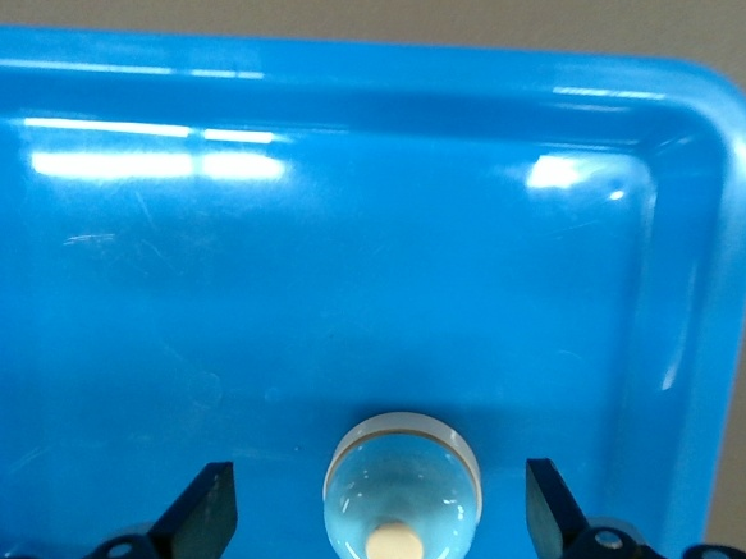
To place the cream button at the blue tray at pixel (737,236), which direction across the image would it travel, left or right?
Right

For moving the cream button to the blue tray at pixel (737,236), state the direction in the image: up or down.
Up

